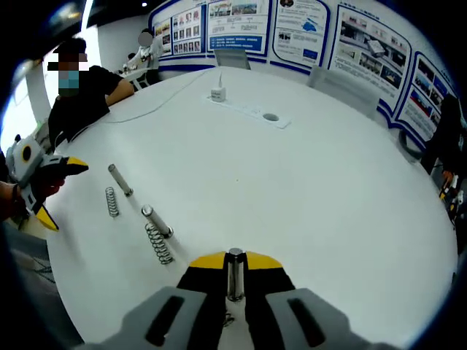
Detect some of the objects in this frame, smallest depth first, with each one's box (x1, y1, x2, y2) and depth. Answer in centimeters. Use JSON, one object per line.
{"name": "metal spring", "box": [145, 222, 174, 265], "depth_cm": 14.4}
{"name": "metal spring", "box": [105, 187, 119, 217], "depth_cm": 17.1}
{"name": "white power adapter", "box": [211, 73, 226, 102], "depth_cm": 37.7}
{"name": "white chair", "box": [306, 66, 379, 120], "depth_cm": 56.6}
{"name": "white chair", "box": [214, 49, 250, 70], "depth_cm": 119.4}

